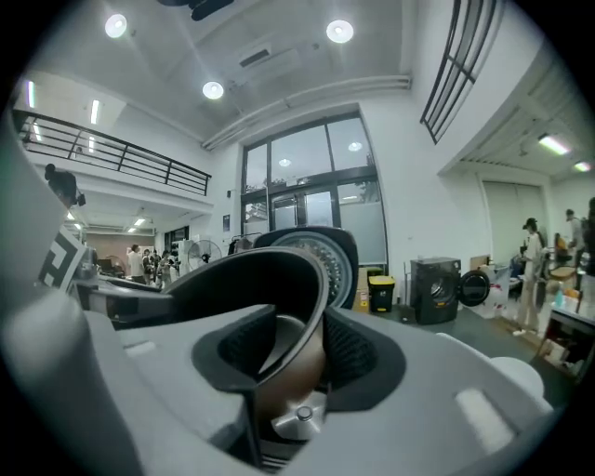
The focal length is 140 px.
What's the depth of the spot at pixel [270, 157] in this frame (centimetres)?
Roughly 359.3 centimetres.
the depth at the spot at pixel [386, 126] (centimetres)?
Around 224.5 centimetres.
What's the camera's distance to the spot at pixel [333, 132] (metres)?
2.962 metres, roughly.
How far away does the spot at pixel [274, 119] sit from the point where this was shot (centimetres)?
Maybe 318.2 centimetres.
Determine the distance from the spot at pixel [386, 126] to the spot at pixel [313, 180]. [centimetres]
Roughly 204.1 centimetres in a straight line.
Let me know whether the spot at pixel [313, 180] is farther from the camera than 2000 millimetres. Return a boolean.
True
